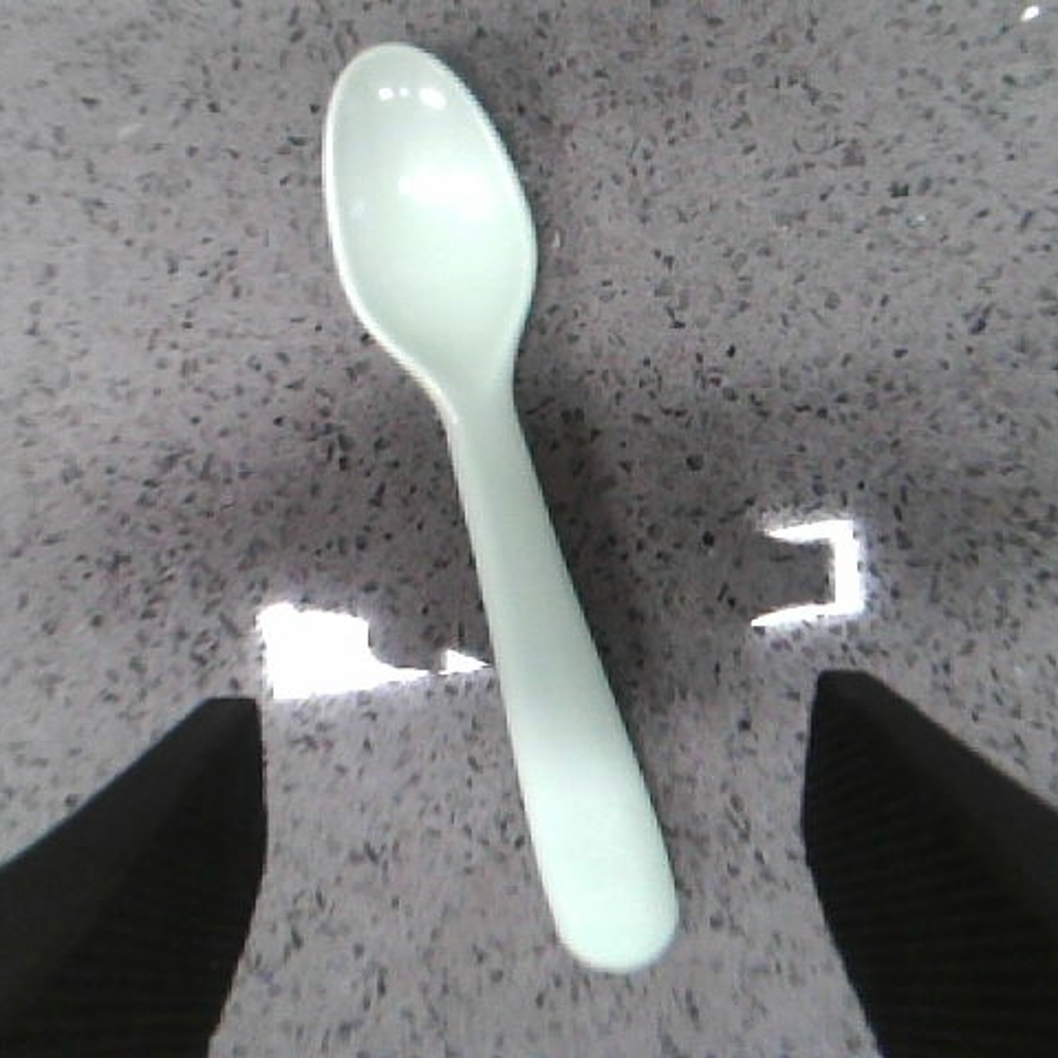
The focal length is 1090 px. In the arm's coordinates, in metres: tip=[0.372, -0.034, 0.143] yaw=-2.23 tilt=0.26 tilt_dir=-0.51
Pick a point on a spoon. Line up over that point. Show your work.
Spoon: pixel (426, 203)
Going straight down, the gripper lands at: (539, 627)
Error right in the picture ≈ -0.019 m
Error up in the picture ≈ 0.067 m
Picture right, in the arm's axes = (cos(yaw), sin(yaw)) = (cos(-2.23), sin(-2.23)) = (-0.612, -0.790)
Picture up, in the arm's axes = (-sin(yaw), cos(yaw)) = (0.790, -0.612)
Move = error right × picture right + error up × picture up = -0.019 × (-0.612, -0.790) + 0.067 × (0.790, -0.612) = (0.065, -0.026) m
Target = tip + move = (0.372, -0.034) + (0.065, -0.026) = (0.437, -0.060) m
Distance to move = √(0.065² + (-0.026)²) = 0.070 m
Lined up already (within 0.02 m)? 0.070 ≥ 0.02, so no
